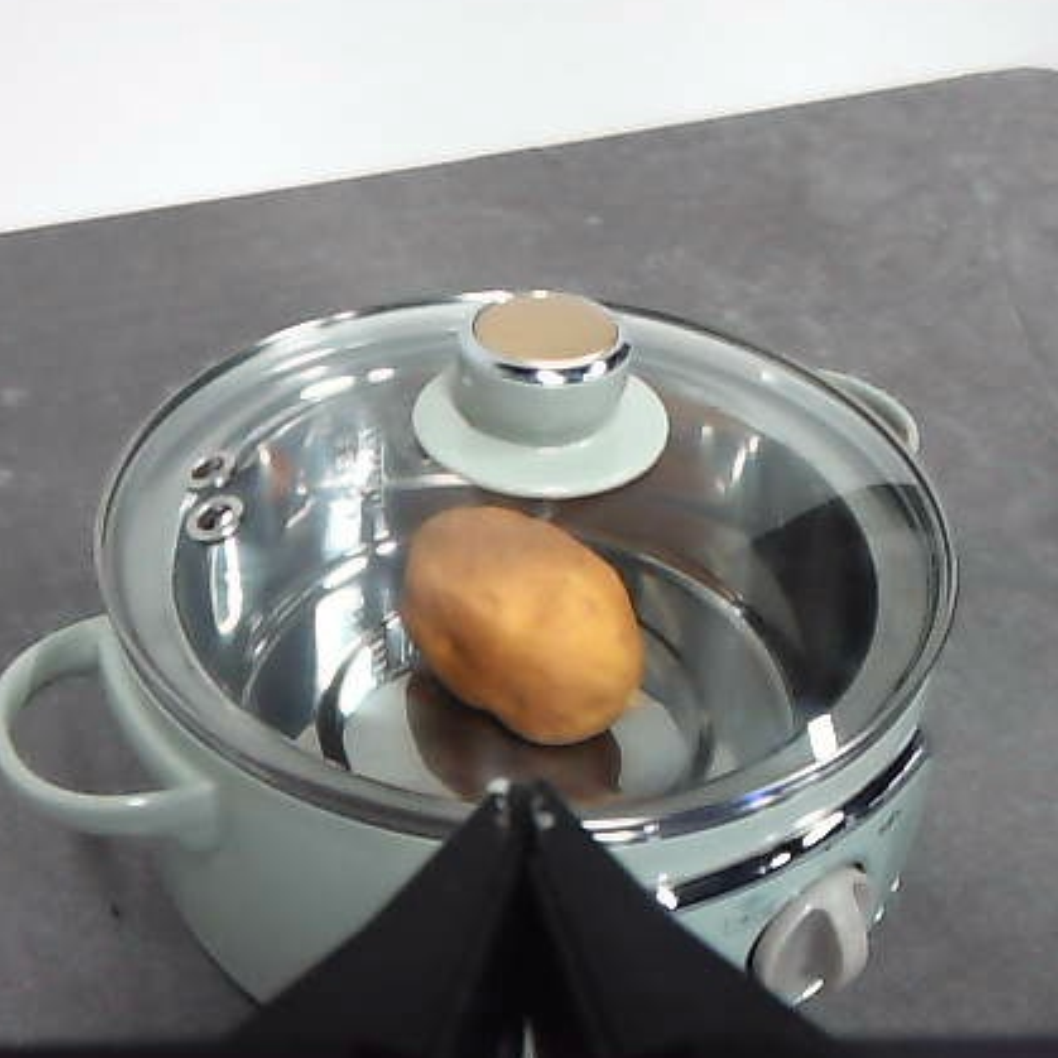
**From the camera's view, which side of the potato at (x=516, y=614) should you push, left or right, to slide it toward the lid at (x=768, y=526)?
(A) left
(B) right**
A

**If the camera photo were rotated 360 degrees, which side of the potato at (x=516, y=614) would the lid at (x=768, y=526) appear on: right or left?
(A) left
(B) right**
B

